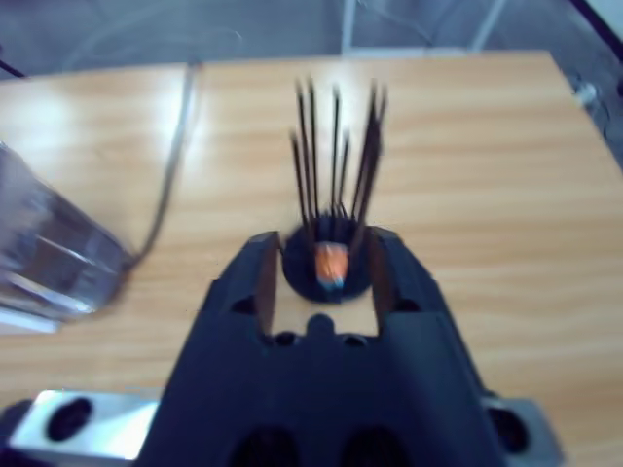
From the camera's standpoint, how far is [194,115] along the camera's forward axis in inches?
16.56

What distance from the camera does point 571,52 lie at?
1.65m

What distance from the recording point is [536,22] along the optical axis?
1.78 m

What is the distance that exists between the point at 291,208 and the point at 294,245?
0.05 metres

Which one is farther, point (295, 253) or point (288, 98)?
point (288, 98)

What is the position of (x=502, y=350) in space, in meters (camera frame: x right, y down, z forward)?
(0.180, 0.102, 0.282)

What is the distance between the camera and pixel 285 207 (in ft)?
1.16

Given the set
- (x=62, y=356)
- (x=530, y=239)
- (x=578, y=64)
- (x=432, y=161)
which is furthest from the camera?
(x=578, y=64)

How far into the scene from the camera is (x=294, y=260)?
0.32 metres

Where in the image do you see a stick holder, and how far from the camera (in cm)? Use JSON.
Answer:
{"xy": [301, 264], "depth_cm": 31.3}

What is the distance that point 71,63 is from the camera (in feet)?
5.50

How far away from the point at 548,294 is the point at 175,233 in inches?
16.48

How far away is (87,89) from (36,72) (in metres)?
1.97

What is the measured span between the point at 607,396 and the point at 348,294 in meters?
0.26

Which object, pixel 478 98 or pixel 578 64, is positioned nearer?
pixel 478 98

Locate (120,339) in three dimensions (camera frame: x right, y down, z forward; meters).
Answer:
(-0.199, 0.092, 0.288)

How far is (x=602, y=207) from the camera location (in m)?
0.35

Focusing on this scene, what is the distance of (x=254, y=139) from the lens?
1.312ft
